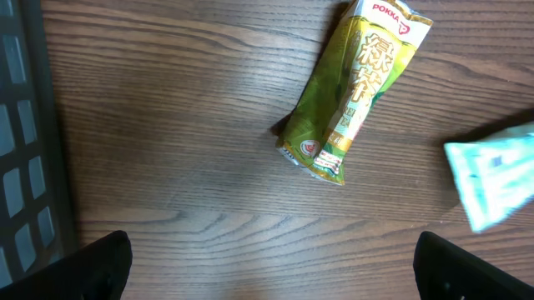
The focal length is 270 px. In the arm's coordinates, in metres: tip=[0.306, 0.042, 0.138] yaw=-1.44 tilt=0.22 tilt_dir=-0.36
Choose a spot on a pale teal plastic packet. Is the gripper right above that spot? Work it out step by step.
Pale teal plastic packet: at (492, 162)
Where the gripper would land: (249, 145)
Gap right in the picture ≈ 0.226 m
Gap up in the picture ≈ -0.017 m
Picture right, in the arm's axes = (cos(yaw), sin(yaw)) = (cos(-1.44), sin(-1.44)) = (0.130, -0.991)
Picture up, in the arm's axes = (-sin(yaw), cos(yaw)) = (0.991, 0.130)
Move = gap right × picture right + gap up × picture up = 0.226 × (0.130, -0.991) + (-0.017) × (0.991, 0.130) = (0.013, -0.226) m
Target = tip + move = (0.306, 0.042) + (0.013, -0.226) = (0.319, -0.184) m
Distance to move = √(0.013² + (-0.226)²) = 0.226 m
Lined up (within 0.02 m)? 0.226 ≥ 0.02, so no
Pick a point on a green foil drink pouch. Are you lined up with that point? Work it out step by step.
Green foil drink pouch: at (380, 32)
Where the gripper would land: (249, 145)
Gap right in the picture ≈ 0.082 m
Gap up in the picture ≈ 0.086 m
Picture right, in the arm's axes = (cos(yaw), sin(yaw)) = (cos(-1.44), sin(-1.44)) = (0.130, -0.991)
Picture up, in the arm's axes = (-sin(yaw), cos(yaw)) = (0.991, 0.130)
Move = gap right × picture right + gap up × picture up = 0.082 × (0.130, -0.991) + 0.086 × (0.991, 0.130) = (0.096, -0.070) m
Target = tip + move = (0.306, 0.042) + (0.096, -0.070) = (0.402, -0.028) m
Distance to move = √(0.096² + (-0.070)²) = 0.119 m
Lined up (within 0.02 m)? 0.119 ≥ 0.02, so no
